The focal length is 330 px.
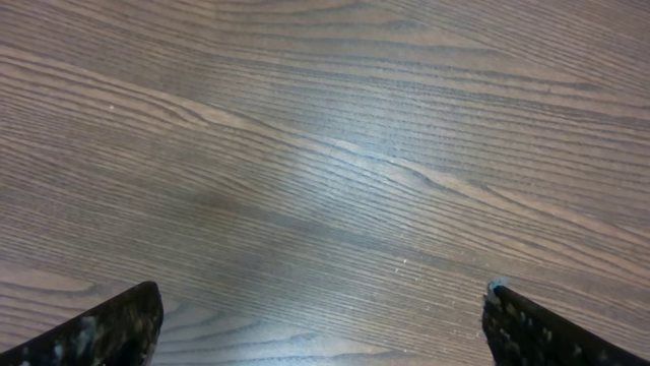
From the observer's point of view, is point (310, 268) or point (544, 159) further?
point (544, 159)

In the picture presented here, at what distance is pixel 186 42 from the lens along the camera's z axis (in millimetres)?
266

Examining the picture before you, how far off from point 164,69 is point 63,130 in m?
0.091

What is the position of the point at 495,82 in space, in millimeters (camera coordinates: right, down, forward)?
(153, -91, 297)

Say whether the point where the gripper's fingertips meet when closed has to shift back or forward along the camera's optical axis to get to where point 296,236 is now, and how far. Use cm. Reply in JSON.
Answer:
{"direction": "forward", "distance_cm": 18.4}

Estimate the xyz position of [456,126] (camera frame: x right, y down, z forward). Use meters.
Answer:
(0.116, -0.051, 0.293)

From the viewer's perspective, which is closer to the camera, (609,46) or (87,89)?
(87,89)

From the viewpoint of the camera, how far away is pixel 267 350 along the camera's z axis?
0.278 metres

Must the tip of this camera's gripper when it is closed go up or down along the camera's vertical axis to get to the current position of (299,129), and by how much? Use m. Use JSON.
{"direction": "up", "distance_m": 0.079}

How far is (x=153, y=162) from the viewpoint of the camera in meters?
0.264

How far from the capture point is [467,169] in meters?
0.295

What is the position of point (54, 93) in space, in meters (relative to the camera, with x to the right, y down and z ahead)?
(-0.212, -0.071, 0.255)

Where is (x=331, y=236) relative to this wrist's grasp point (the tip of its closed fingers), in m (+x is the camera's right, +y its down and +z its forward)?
(0.006, 0.011, 0.187)

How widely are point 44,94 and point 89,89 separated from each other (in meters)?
0.033

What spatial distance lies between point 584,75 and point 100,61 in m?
0.425

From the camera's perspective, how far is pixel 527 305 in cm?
7.7

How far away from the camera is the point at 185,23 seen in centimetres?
26.5

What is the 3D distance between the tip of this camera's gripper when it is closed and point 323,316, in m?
0.204

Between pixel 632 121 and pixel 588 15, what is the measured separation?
0.357ft

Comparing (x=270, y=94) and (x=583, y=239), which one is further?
(x=583, y=239)

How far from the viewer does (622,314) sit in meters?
0.316

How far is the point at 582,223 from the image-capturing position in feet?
1.015

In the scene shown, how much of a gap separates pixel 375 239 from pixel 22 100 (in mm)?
301

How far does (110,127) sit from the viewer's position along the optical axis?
0.854 feet

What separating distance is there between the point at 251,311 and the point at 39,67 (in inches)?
10.04
